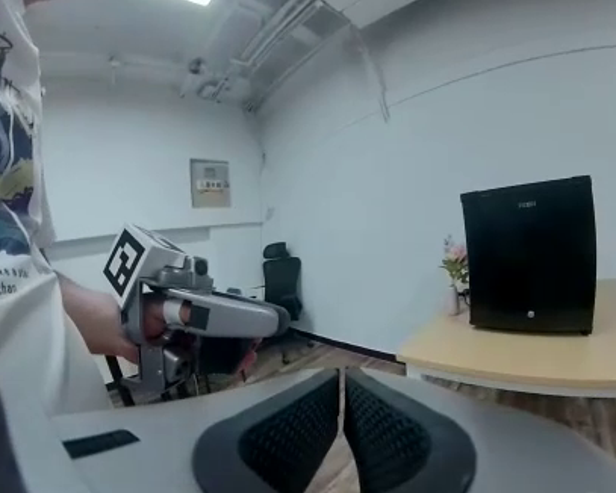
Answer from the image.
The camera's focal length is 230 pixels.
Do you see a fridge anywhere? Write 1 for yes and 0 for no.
1

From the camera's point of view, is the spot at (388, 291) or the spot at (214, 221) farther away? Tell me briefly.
the spot at (214, 221)

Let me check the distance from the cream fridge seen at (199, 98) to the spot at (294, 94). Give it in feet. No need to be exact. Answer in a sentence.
I can't find the cream fridge in this picture.

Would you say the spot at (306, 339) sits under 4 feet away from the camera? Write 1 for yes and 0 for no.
0

